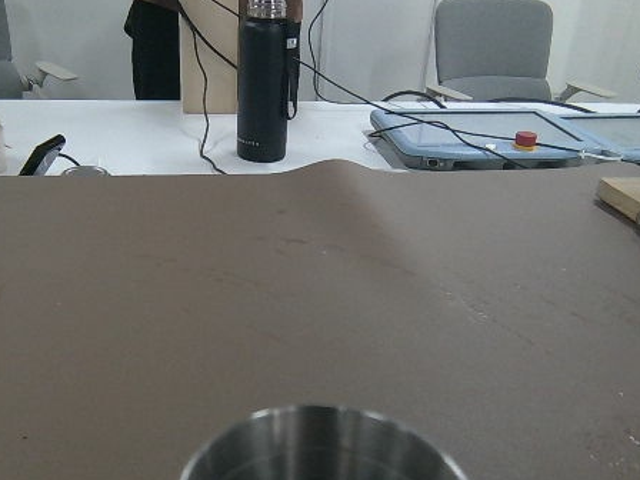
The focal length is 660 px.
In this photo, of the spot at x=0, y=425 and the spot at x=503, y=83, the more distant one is the spot at x=503, y=83.
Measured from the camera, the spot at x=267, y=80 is 89.0 centimeters away.
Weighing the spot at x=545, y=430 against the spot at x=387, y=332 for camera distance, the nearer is the spot at x=545, y=430.
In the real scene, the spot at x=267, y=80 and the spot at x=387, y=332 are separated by 59.7 centimeters, point to point.
